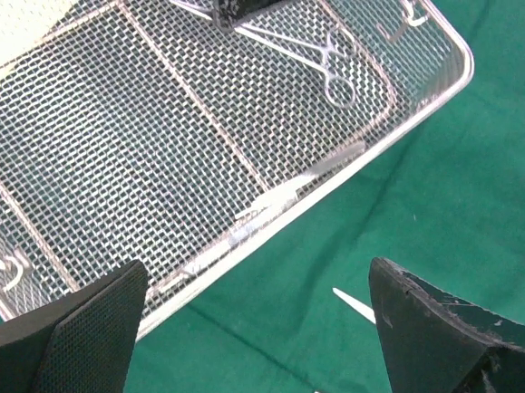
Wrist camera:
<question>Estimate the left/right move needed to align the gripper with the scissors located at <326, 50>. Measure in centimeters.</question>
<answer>right: 6.0</answer>
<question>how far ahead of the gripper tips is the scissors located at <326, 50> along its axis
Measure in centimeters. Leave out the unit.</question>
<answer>25.1</answer>
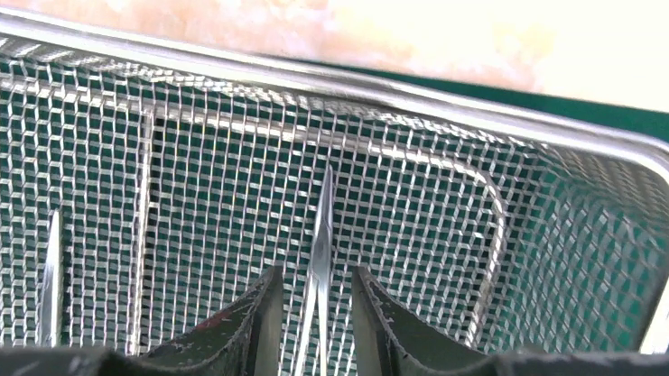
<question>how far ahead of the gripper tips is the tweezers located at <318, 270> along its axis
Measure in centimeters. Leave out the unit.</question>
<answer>1.2</answer>
